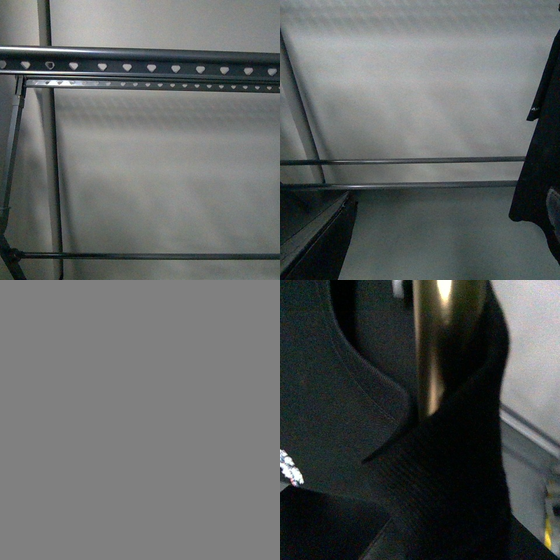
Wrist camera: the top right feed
From the camera, how far is the spot at pixel <304, 262>?
6.6cm.
What's the range from the camera to the spot at pixel <311, 263>?
6.9cm.
What's the range from the camera to the spot at pixel <314, 238>?
7.2cm.
From this vantage point, how far off is the spot at pixel <544, 148>?
73.0cm.
please estimate depth for the spot at pixel <312, 148>
145.2cm.
What's the distance from my viewpoint to the spot at pixel <297, 96>?
130.6cm.
What's the length of the vector from the spot at pixel <312, 148> to the spot at pixel <543, 156>?
128.5cm.
